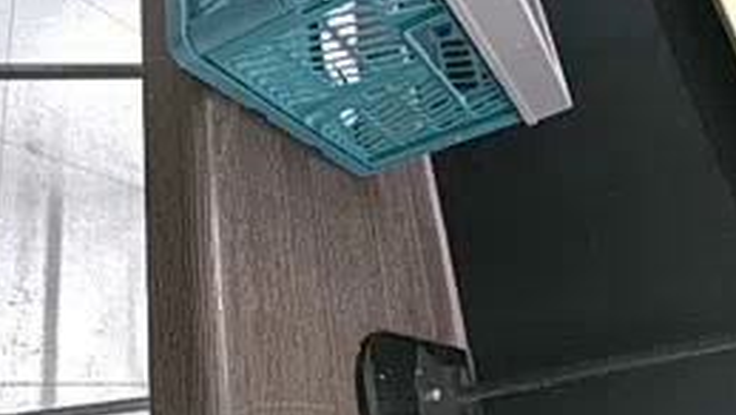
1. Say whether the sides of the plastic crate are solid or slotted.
Slotted, with many openings
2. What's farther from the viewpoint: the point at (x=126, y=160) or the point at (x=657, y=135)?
Farther: the point at (x=126, y=160)
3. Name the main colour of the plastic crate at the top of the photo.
The crate is mainly teal.
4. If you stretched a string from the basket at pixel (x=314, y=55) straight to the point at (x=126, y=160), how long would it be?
Estimated: 1.110 m.
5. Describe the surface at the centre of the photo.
Brown wood-grain surface
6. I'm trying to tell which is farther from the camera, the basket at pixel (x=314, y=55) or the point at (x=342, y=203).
The point at (x=342, y=203) lies farther out.
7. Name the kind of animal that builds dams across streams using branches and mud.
Beaver
